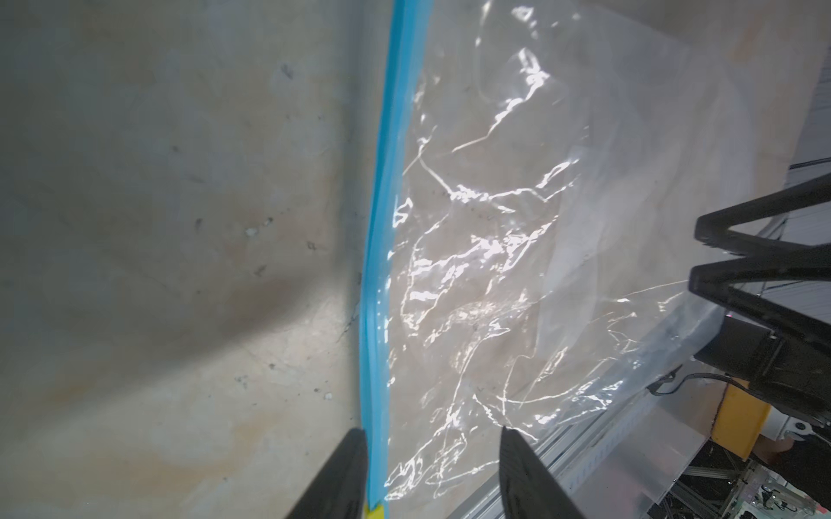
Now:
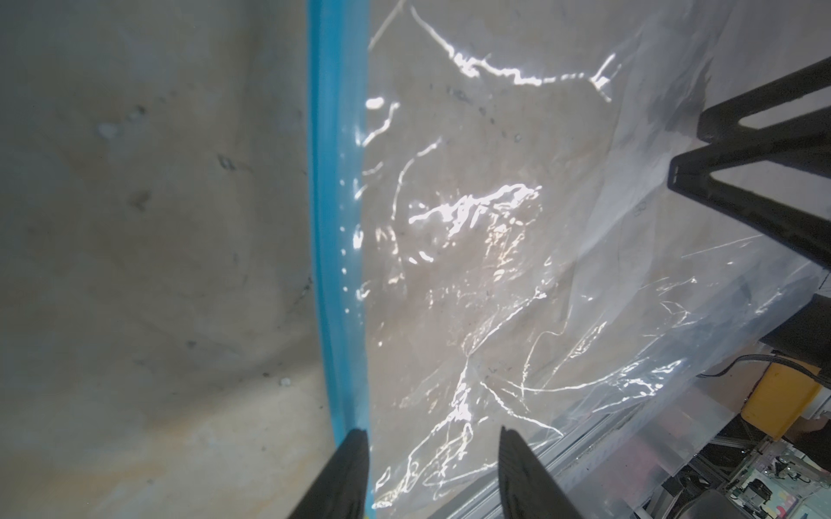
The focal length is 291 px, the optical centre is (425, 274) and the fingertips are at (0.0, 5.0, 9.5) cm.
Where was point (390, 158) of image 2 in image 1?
[410, 236]
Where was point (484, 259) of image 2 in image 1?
[470, 299]
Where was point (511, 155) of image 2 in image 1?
[486, 228]
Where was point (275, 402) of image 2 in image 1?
[319, 413]
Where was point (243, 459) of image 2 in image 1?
[291, 462]
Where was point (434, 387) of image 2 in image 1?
[435, 400]
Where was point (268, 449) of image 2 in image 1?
[310, 454]
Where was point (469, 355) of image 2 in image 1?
[462, 375]
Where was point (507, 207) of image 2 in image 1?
[485, 262]
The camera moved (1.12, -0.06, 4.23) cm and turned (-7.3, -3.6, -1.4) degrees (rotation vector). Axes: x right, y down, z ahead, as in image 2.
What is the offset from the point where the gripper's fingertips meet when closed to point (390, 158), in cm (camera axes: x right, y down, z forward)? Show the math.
Match in image 1: (410, 236)
Lens distortion: small
With the camera's turn undone = (410, 236) rotated by (7.3, 3.6, 1.4) degrees = (430, 197)
Shift in x = 430 - 390 = 40 px
Pixels from centre = 430 - 425 = 5 px
Depth = (focal length * move right - pixels from centre * move ahead) / shift = (291 * 1.12 - 5 * 4.23) / 40 = (325.92 - 21.15) / 40 = 304.77 / 40 = 7.6 cm
Right of the camera = (x - centre x) * depth / focal length = (390 - 425) * 7.6 / 291 = -0.9 cm
Down from the camera = (y - centre y) * depth / focal length = (158 - 274) * 7.6 / 291 = -3.0 cm
Offset = (right, down, depth) - fingertips = (-0.9, -3.0, 7.6) - (0.0, 5.0, 9.5) = (-0.9, -8.0, -1.9) cm
Would closing now pinch that exact spot? no
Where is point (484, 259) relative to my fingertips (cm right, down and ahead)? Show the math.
Match in image 1: (470, 299)
Lens distortion: small
With the camera's turn undone = (470, 299) rotated by (7.3, 3.6, 1.4) degrees = (489, 263)
Shift in x = 489 - 484 = 5 px, too small to triangulate
Depth by eye: about 12.0 cm
Right of the camera = (x - centre x) * depth / focal length = (484 - 425) * 12.0 / 291 = 2.4 cm
Down from the camera = (y - centre y) * depth / focal length = (259 - 274) * 12.0 / 291 = -0.6 cm
Offset = (right, down, depth) - fingertips = (2.4, -0.6, 12.0) - (0.0, 5.0, 9.5) = (2.4, -5.6, 2.5) cm
Would closing now pinch that exact spot? no
